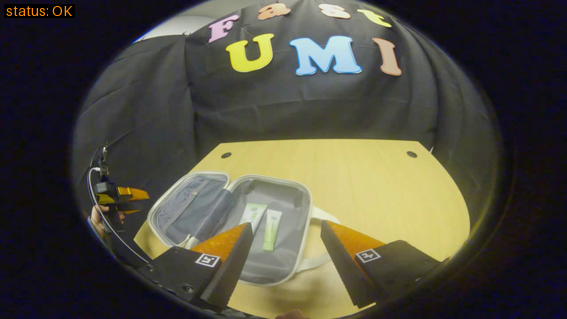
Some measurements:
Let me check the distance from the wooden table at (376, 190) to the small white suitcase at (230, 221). ~403 millimetres.
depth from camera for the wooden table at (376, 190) ~340 millimetres.
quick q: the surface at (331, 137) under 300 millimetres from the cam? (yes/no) No.
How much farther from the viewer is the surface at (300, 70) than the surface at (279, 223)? ~283 millimetres.
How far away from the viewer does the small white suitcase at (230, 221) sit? ~290 millimetres.
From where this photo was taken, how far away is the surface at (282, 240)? ~257 millimetres.
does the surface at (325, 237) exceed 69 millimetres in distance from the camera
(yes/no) Yes.
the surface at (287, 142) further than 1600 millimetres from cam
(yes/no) No.
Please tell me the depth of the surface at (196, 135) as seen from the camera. ~909 millimetres.
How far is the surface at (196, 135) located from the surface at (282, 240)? ~1033 millimetres.
